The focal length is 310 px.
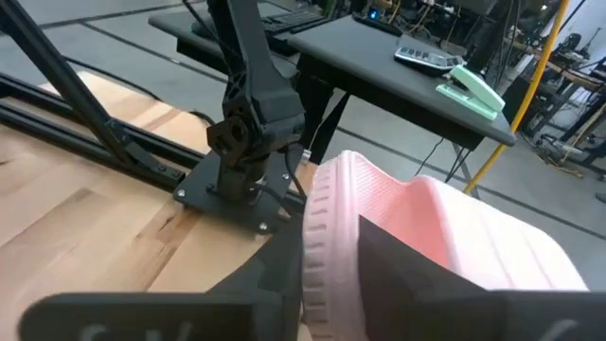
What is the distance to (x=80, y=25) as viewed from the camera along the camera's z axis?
2.467 meters

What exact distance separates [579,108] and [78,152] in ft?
17.117

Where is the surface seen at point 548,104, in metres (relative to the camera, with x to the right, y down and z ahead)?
(3.272, -0.890, 3.998)

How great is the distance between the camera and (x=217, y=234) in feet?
1.214

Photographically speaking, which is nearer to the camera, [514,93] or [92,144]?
[92,144]

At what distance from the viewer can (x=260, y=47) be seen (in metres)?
0.311

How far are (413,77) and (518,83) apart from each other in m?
4.700

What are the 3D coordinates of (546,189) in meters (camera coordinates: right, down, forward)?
(2.415, 0.173, 2.974)

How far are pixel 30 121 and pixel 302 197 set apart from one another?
37.7 cm

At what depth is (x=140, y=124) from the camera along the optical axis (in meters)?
0.481

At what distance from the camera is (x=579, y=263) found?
215.9 cm

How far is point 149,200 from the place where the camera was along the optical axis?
37.9cm

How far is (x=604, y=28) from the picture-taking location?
3835 millimetres

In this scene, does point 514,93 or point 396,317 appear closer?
point 396,317

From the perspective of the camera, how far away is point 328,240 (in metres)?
0.092

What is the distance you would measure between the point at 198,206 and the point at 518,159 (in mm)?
3951

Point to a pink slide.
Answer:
(426, 238)

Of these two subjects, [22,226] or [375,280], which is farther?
[22,226]
